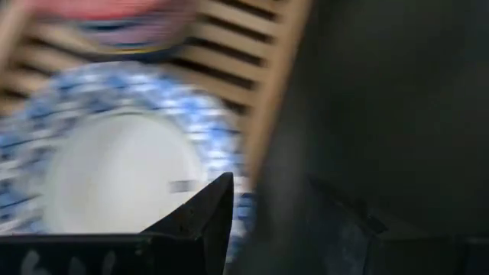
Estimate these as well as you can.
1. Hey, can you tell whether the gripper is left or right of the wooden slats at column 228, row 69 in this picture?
right
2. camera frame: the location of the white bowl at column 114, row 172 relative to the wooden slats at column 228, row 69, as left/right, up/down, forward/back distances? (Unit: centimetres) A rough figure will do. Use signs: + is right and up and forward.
-10, -10, -2
